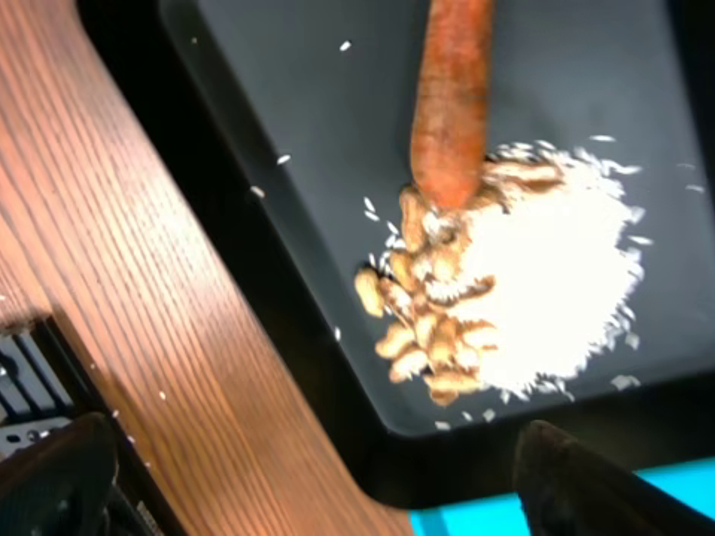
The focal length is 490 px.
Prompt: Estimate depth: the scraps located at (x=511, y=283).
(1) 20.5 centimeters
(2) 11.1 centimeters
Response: (1)

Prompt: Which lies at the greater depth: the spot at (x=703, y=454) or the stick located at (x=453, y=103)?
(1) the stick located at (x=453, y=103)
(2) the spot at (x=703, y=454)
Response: (2)

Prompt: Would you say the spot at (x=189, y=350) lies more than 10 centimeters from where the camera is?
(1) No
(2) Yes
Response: (2)

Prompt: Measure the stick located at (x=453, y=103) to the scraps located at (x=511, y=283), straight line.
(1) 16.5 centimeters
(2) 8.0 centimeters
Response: (2)

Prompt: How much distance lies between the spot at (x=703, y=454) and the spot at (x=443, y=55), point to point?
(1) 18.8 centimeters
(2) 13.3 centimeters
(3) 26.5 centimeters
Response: (1)

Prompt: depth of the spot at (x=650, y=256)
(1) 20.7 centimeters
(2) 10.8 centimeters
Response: (1)

